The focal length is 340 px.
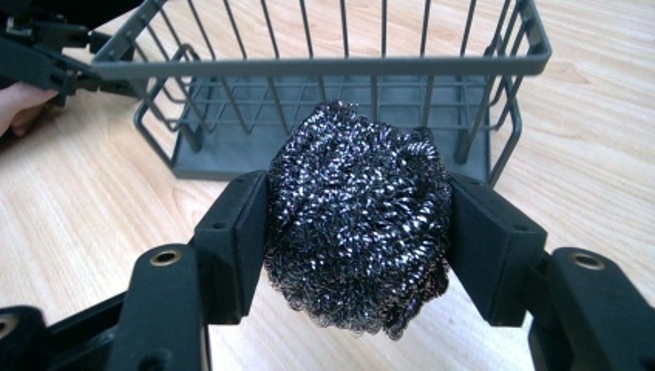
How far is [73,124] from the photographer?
0.324 meters

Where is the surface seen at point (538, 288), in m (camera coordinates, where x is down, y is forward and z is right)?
(0.021, 0.069, 0.043)

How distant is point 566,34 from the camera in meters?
0.304

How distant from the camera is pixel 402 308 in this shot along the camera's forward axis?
0.082m

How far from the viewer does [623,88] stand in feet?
0.845

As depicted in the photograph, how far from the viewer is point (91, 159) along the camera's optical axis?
29.1 cm

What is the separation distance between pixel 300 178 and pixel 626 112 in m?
0.277

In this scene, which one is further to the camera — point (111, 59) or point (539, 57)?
point (111, 59)

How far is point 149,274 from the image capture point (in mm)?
61

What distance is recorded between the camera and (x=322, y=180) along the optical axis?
9.0cm

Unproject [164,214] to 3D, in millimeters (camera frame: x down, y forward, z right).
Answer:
(21, 245, -119)

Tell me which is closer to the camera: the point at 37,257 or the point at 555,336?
the point at 555,336

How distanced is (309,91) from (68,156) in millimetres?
226

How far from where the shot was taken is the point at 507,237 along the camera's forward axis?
0.070 metres

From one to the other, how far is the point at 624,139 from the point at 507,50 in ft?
0.397

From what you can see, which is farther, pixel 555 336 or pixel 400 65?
pixel 400 65

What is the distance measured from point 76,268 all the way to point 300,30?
0.993 ft
